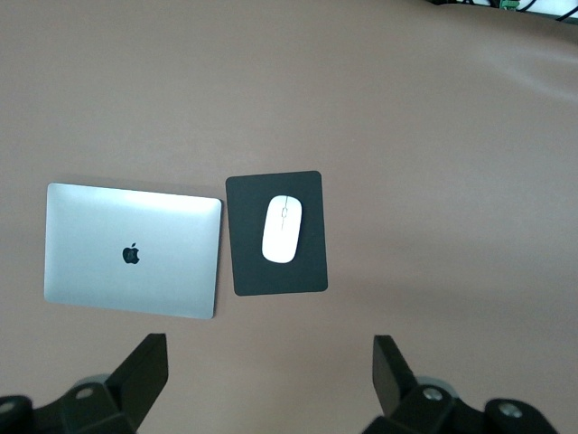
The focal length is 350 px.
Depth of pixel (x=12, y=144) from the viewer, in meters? 0.599 m
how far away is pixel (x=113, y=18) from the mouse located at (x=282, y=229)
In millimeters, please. 452 mm
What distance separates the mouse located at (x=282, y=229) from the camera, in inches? 23.2 in
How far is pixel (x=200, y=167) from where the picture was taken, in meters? 0.598 m
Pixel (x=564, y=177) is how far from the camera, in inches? 23.3 in
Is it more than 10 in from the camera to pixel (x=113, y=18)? Yes
